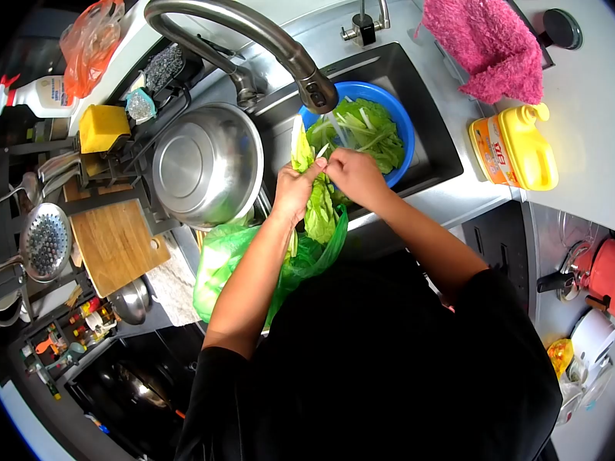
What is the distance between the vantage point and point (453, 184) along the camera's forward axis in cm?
45.9

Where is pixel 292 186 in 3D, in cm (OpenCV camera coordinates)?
(-2.6, -7.3, 39.2)

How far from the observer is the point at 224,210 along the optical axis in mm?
532

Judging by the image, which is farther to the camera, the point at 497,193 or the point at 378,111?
the point at 378,111

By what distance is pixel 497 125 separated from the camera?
27.8 cm

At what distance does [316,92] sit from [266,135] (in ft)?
1.630

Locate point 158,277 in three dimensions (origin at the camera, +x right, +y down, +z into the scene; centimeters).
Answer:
(-51.8, 15.9, 68.9)

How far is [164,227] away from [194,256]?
13.1 centimetres

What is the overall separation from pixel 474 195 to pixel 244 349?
563 mm

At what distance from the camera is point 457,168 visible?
1.504ft

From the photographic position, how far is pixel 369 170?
0.367 metres

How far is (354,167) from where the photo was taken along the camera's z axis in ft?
1.218

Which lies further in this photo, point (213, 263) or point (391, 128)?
point (391, 128)

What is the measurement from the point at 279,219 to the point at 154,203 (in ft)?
1.499

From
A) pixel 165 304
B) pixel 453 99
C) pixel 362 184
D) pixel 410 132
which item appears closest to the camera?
pixel 362 184

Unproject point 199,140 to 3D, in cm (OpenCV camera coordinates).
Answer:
(-23.2, -18.9, 44.1)

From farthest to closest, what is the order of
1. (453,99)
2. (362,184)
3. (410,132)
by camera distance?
(410,132) > (453,99) > (362,184)

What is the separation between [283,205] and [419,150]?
496mm

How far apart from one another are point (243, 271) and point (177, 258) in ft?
1.343

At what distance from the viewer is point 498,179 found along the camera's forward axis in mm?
431

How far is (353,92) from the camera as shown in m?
0.569

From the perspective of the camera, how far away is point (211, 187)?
46.8 centimetres

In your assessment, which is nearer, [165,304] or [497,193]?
[497,193]
